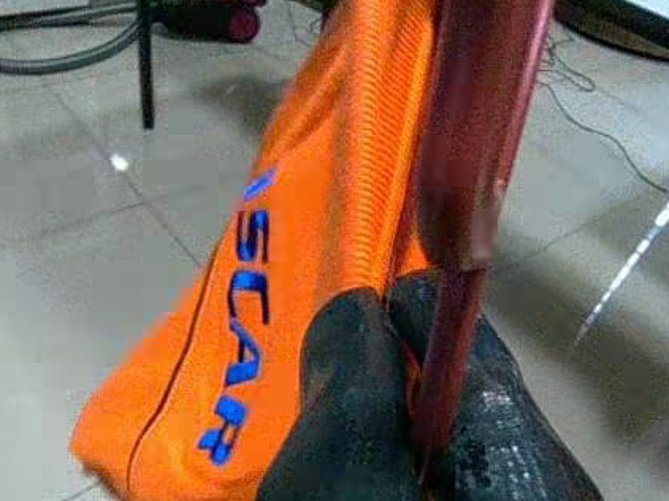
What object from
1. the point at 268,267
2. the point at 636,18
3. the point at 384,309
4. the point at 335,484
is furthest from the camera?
the point at 636,18

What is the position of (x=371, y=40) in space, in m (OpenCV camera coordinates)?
(0.007, -0.038, 0.116)

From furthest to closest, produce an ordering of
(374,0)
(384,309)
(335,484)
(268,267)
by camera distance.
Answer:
(268,267)
(374,0)
(384,309)
(335,484)

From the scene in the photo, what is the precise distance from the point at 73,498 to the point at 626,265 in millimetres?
1139

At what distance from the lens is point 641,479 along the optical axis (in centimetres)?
96.7

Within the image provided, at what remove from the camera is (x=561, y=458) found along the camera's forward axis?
6.2cm

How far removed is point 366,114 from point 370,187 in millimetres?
13

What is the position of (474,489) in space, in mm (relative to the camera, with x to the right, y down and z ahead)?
(13, 22, 59)

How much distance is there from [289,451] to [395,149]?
0.212ft

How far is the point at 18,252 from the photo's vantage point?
3.590 ft

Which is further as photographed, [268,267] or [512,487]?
[268,267]

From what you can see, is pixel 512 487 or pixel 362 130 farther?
pixel 362 130

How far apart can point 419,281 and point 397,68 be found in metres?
0.046

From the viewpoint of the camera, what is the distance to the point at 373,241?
107mm

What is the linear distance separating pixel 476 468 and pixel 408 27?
0.278 ft

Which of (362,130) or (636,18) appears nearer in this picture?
(362,130)

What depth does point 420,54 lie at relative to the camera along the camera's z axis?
118mm

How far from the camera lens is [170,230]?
1.177m

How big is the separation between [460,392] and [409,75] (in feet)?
0.226

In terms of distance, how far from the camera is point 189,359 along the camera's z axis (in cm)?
22.2

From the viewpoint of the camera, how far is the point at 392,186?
112 mm

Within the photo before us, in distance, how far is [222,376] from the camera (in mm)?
207

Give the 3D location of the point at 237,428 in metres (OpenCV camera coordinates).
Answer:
(-0.030, 0.054, 0.190)
